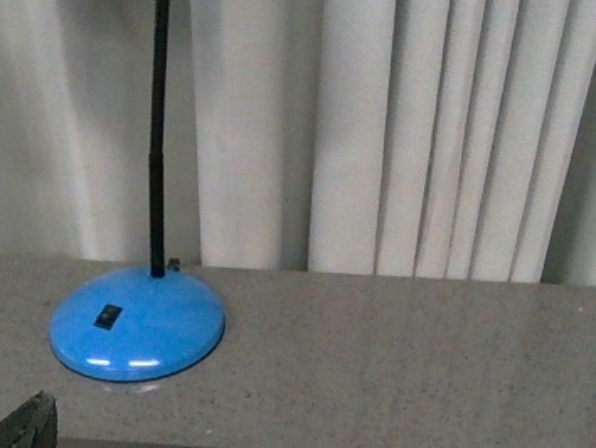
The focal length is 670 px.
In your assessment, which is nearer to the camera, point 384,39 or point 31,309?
point 384,39

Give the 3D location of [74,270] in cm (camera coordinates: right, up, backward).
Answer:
(-21.1, -4.4, -62.3)

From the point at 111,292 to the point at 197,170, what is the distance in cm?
14.0

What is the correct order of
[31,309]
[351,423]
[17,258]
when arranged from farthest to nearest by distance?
[17,258], [31,309], [351,423]

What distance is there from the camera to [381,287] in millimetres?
615

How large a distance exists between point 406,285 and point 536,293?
0.384 ft

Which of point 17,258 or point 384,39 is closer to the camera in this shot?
point 384,39

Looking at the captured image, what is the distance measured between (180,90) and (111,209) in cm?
13.1

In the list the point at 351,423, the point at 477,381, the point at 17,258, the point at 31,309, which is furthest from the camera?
the point at 17,258

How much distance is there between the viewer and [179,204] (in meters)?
0.633

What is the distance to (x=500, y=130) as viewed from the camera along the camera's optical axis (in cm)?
55.9

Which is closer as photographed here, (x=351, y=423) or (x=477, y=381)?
(x=351, y=423)

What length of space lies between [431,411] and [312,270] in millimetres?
216

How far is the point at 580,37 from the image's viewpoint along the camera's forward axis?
51.2cm

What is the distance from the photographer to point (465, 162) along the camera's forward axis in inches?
22.60

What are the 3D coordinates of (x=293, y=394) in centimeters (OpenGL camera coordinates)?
(-0.3, -12.4, -47.9)

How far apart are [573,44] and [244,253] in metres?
0.323

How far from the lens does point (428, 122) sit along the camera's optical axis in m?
0.550

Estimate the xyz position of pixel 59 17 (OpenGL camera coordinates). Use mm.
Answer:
(-185, 160, -520)

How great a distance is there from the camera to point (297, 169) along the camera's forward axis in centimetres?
62.3

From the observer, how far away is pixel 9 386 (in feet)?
1.558

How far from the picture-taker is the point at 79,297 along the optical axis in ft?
1.793

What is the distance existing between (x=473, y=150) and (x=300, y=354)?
22.1 centimetres
